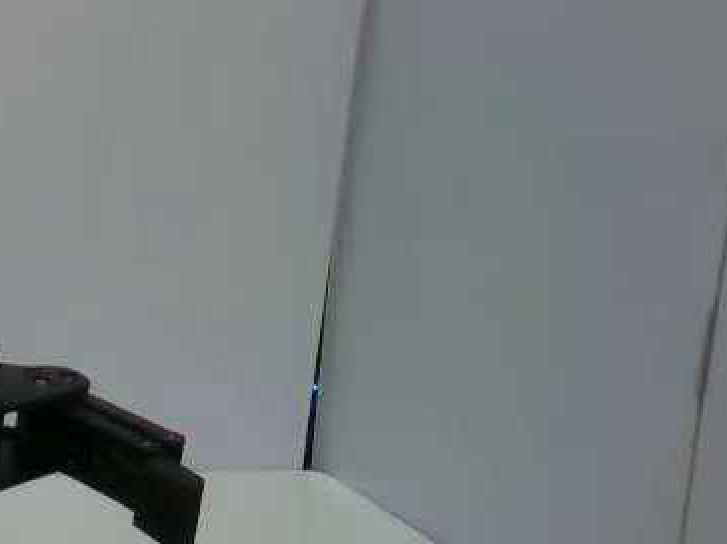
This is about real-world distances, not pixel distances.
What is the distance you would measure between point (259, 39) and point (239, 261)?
6.52 inches

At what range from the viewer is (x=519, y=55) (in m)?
0.768

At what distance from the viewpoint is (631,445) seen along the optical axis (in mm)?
668

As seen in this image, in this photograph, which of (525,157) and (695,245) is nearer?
(695,245)

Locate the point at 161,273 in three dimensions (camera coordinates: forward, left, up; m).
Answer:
(0.883, 0.148, -0.001)

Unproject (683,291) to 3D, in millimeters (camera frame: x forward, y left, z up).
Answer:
(639, -165, -10)

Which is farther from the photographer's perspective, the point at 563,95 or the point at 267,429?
the point at 267,429

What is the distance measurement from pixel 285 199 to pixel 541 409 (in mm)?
288

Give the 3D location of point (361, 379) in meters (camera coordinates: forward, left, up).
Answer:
(0.921, 0.001, -0.082)

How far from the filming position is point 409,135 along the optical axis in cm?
87.4

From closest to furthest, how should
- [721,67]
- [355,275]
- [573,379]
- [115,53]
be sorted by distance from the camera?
[721,67] → [573,379] → [115,53] → [355,275]

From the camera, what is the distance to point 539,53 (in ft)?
2.460

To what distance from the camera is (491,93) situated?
0.792 m

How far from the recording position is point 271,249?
92.6cm

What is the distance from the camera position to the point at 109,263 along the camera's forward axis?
33.85 inches

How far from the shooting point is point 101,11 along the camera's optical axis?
0.826 metres

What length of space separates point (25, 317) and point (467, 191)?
317 millimetres

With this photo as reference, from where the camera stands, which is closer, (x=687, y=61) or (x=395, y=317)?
(x=687, y=61)

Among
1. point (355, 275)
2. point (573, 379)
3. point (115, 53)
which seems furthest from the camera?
point (355, 275)

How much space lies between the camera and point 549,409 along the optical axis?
72.9 centimetres

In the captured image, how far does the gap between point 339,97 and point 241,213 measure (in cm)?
11.9

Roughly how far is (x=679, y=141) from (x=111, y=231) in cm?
40.6

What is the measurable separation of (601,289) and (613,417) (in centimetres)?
7.2
